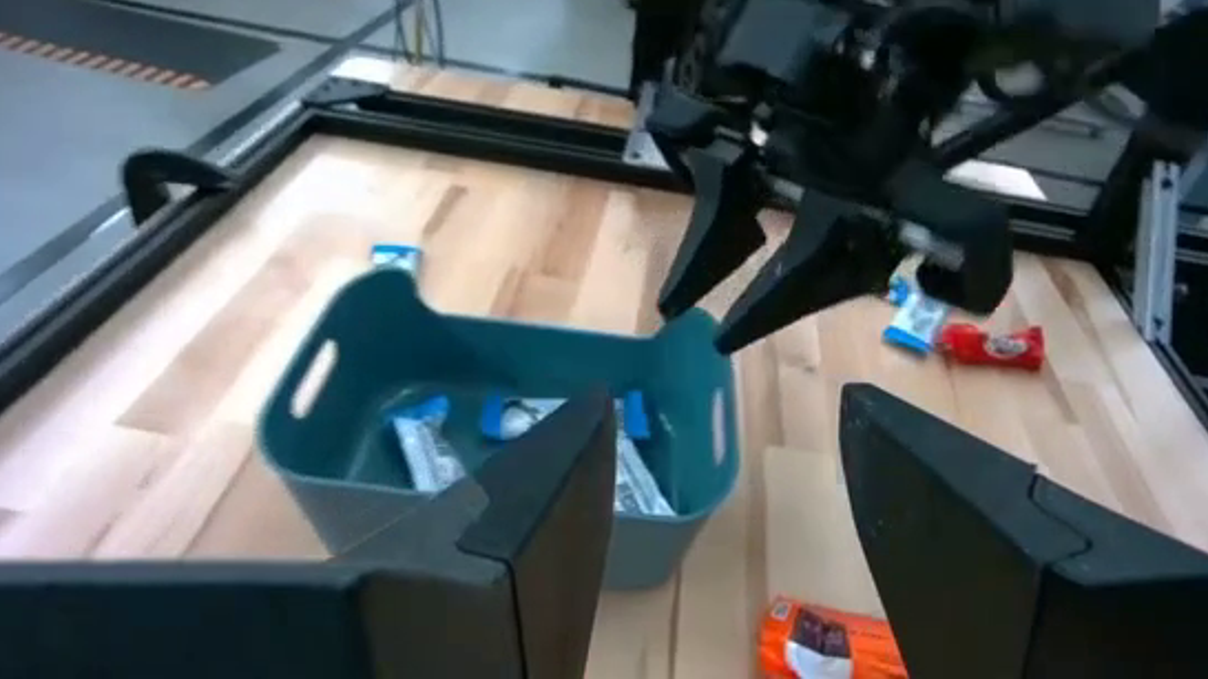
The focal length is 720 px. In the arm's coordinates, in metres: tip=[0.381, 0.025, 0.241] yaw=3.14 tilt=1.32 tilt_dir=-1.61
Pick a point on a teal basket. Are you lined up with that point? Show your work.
Teal basket: pixel (505, 414)
Spot straight below the gripper: below the picture
Gap right in the picture ≈ -0.069 m
Gap up in the picture ≈ 0.211 m
Picture right, in the arm's axes = (cos(yaw), sin(yaw)) = (cos(3.14), sin(3.14)) = (-1.000, 0.002)
Picture up, in the arm's axes = (-sin(yaw), cos(yaw)) = (-0.002, -1.000)
Move = gap right · picture right + gap up · picture up = -0.069 · (-1.000, 0.002) + 0.211 · (-0.002, -1.000) = (0.069, -0.211) m
New position = tip + move = (0.381, 0.025) + (0.069, -0.211) = (0.450, -0.186) m
Distance to move = √(0.069² + (-0.211)²) = 0.222 m
Lined up (within 0.02 m)? 0.222 ≥ 0.02, so no
